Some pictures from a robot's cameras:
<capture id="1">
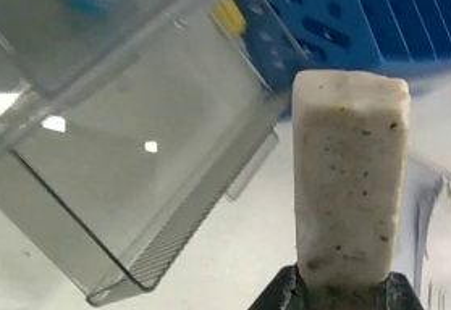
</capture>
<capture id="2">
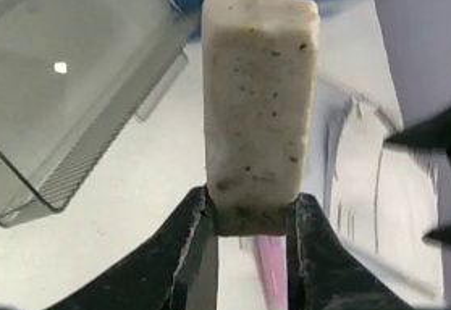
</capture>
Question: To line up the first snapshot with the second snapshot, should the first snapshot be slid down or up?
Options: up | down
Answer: up

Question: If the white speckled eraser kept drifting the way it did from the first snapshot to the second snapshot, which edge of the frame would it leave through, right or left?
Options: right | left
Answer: left

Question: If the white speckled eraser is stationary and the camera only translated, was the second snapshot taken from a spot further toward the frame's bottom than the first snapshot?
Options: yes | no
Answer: yes

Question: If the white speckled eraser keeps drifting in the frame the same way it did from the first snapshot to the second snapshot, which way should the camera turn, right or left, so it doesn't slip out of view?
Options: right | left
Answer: left

